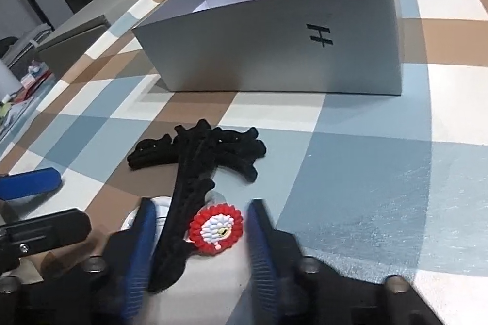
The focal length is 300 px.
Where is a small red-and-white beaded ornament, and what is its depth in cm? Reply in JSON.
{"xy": [218, 224], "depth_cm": 11.6}
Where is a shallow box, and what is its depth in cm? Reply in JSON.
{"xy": [312, 21], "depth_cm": 13.6}
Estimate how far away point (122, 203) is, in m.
0.176
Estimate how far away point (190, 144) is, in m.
0.156
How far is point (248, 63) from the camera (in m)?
0.181
